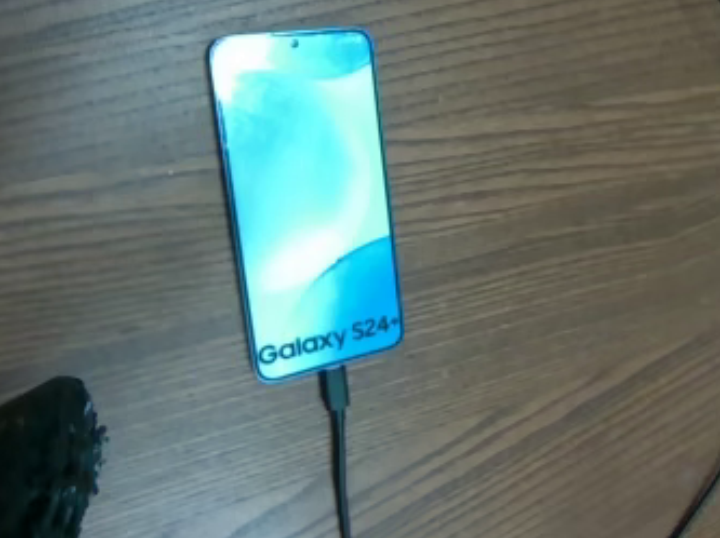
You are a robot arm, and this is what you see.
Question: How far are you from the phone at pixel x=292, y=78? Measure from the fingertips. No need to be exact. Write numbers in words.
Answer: twenty-four centimetres

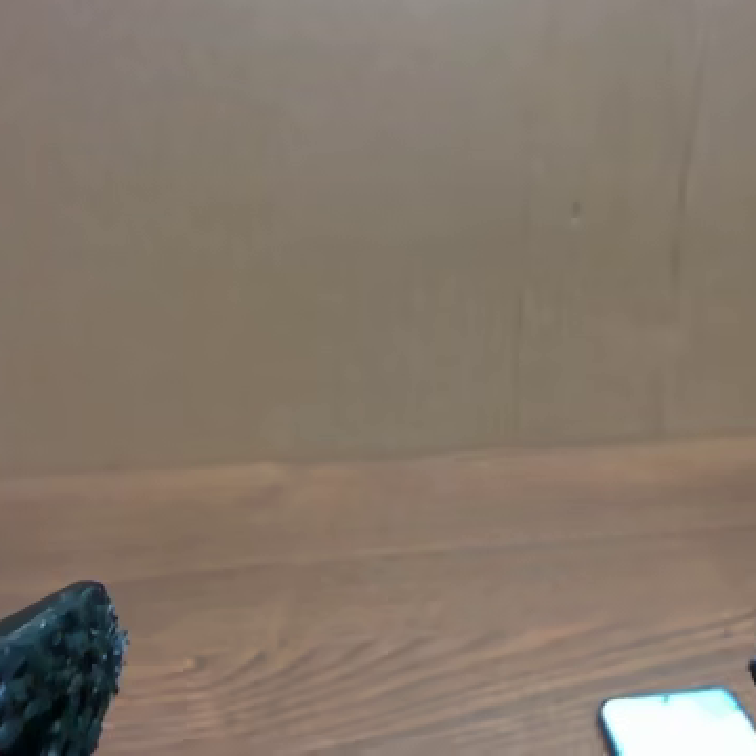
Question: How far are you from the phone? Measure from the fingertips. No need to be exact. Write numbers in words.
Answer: thirty-one centimetres

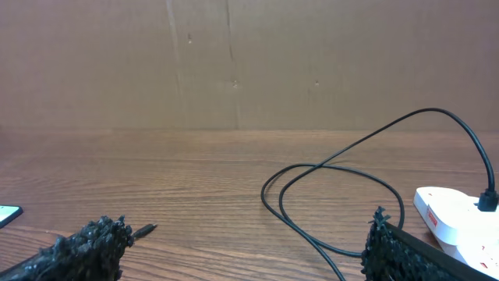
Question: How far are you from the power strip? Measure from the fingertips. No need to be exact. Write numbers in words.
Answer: twenty-eight centimetres

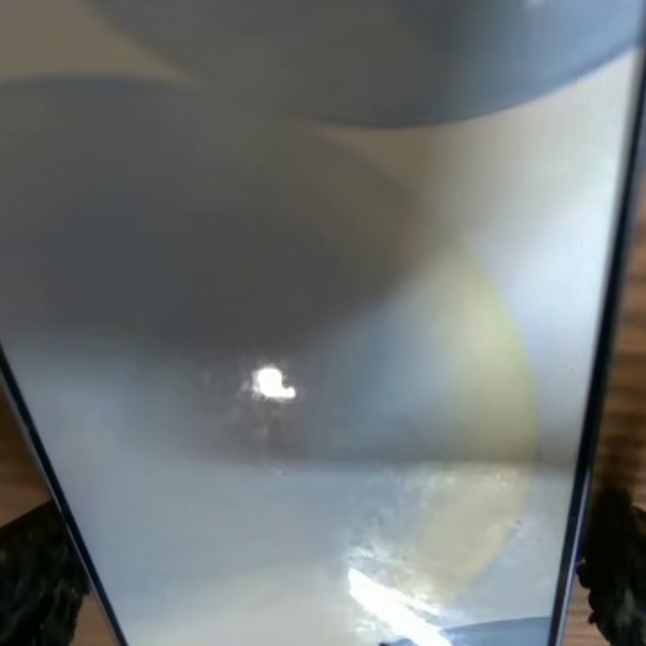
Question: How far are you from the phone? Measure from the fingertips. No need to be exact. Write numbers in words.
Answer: six centimetres

